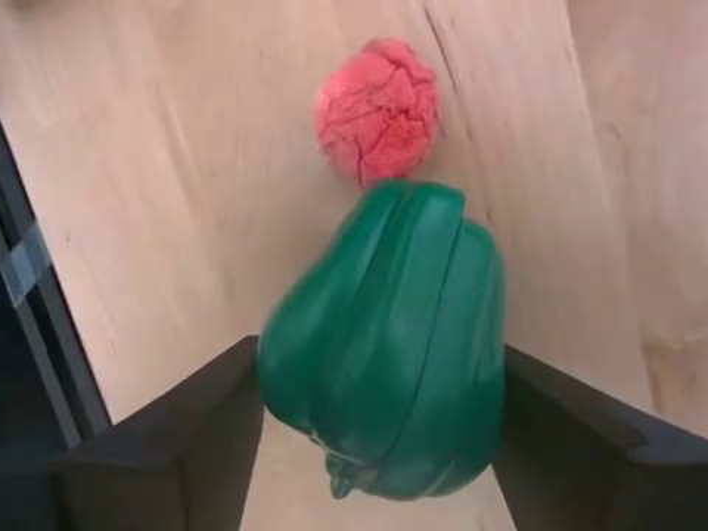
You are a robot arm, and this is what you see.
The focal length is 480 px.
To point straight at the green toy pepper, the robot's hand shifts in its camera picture up.
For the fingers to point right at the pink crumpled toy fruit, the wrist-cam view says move up.
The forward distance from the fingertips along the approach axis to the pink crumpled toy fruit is 0.006 meters.
